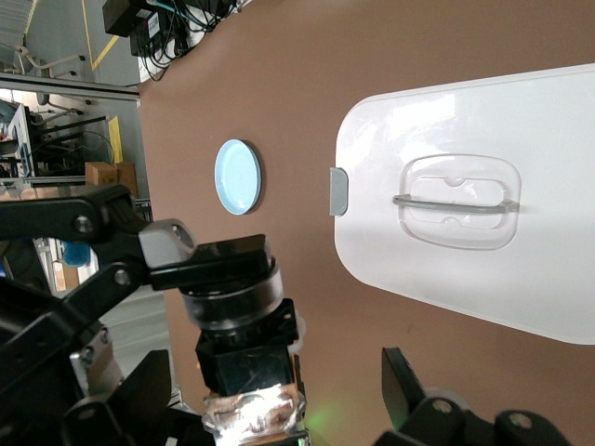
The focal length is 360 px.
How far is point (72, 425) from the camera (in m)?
0.099
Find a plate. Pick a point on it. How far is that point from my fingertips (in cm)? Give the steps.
Where the fingertips would meet: pixel (275, 355), depth: about 16.4 cm
Plate: pixel (238, 178), depth: about 88.9 cm
Ahead = object depth - fingertip depth = 88.9 - 16.4 = 72.5 cm
Right of the fingertips: about -14.0 cm
Down from the fingertips: about -17.2 cm
Total distance = sqrt(ahead^2 + right^2 + down^2) = sqrt(72.5^2 + (-14.0)^2 + (-17.2)^2) = 75.8 cm
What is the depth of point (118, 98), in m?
1.243
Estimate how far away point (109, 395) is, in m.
0.114
